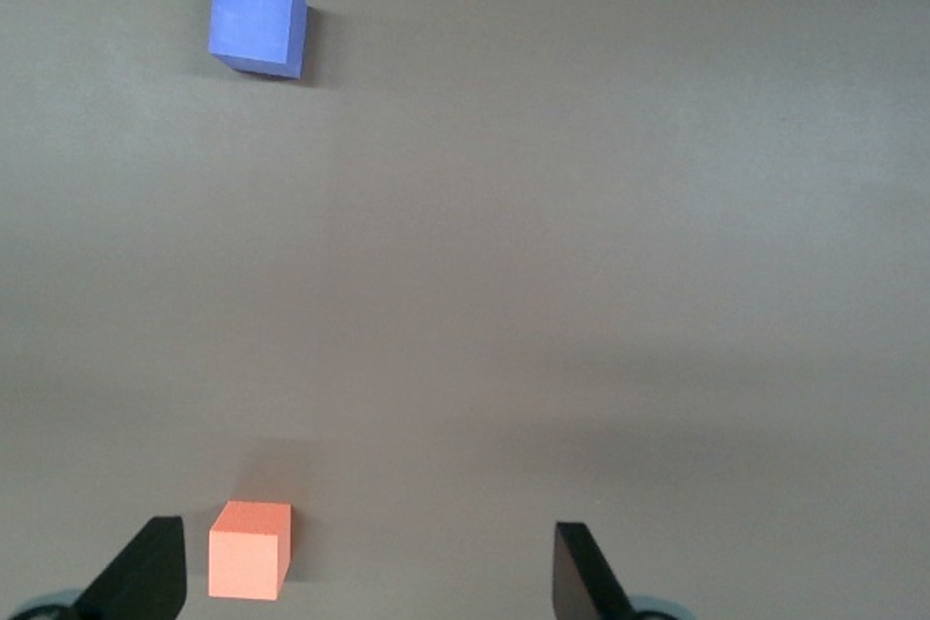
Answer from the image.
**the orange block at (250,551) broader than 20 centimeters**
No

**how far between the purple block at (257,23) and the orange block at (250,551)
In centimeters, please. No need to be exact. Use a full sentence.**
The distance from the purple block at (257,23) to the orange block at (250,551) is 43 centimeters.

